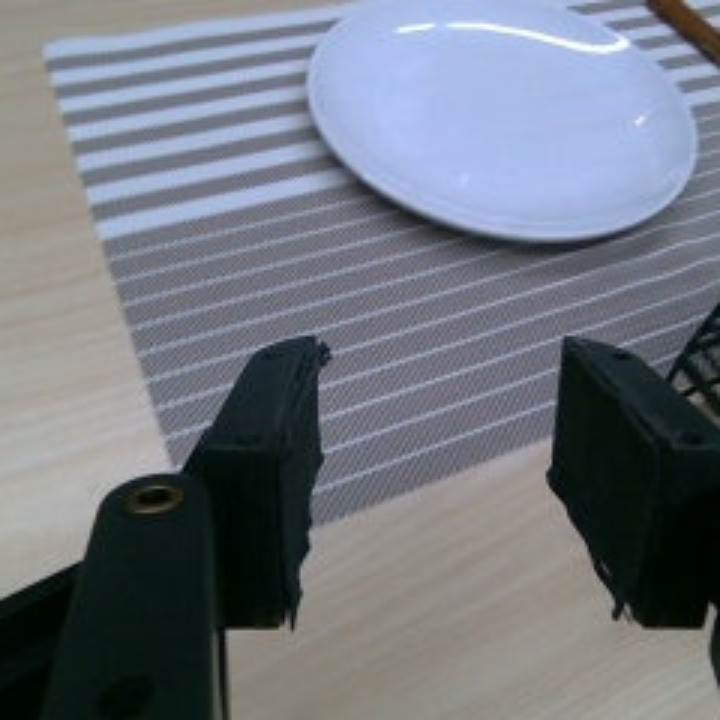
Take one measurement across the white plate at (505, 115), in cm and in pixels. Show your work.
True size ~ 19.6 cm
Edge pixels: (316, 121), (691, 121)
Apparent size = 691 - 316 = 375 px
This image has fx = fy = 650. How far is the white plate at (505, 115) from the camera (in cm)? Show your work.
Depth = focal length * true size / apparent size = 650 * 19.6 / 375 = 34.0 cm
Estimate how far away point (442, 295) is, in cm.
28.1
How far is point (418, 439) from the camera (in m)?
0.243
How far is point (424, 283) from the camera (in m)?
0.284
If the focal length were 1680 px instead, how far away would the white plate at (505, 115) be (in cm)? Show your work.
Depth = focal length * true size / apparent size = 1680 * 19.6 / 375 = 87.8 cm
